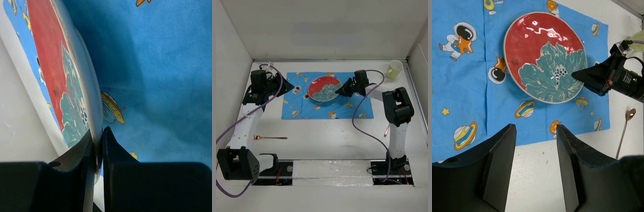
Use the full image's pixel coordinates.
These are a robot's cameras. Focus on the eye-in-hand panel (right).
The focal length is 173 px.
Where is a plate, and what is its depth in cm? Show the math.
Position in the image: (545, 58)
Edge pixels: (524, 15), (567, 100)
Span in pixels = √((567 − 524)² + (100 − 15)²) = 95 px
Actual span ≈ 21.2 cm
Depth = focal length × actual span / span in pixels = 173 × 21.2 / 95 = 38.6 cm
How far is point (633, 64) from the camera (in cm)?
70.8
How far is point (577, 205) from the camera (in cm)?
7.5
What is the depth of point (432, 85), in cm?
28.5
